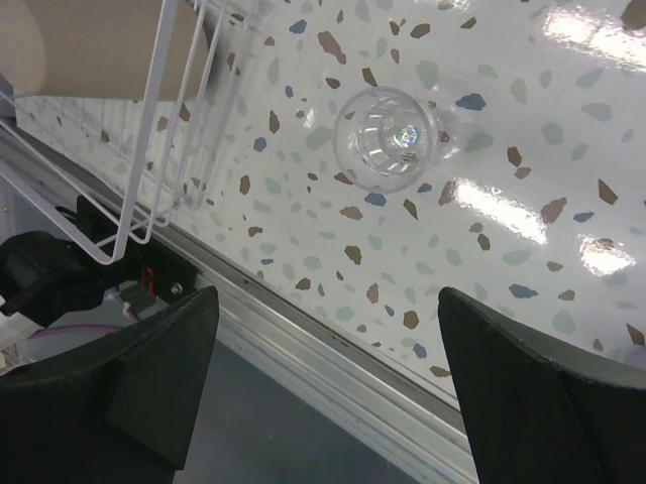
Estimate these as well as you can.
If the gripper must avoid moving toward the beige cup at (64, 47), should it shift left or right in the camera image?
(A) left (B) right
(B)
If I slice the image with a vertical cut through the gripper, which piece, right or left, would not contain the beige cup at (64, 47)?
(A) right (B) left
(A)
